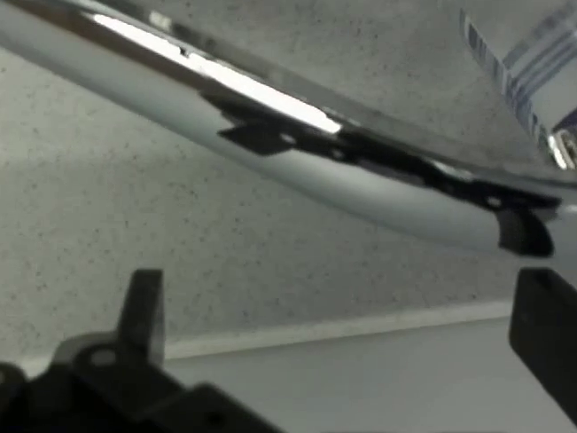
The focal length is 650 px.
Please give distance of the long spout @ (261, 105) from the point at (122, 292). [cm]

13.8 cm

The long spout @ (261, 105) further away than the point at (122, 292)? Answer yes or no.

no

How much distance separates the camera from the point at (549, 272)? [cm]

15.6 cm

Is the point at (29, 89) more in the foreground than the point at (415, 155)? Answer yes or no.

no

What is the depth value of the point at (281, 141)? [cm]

14.1 cm

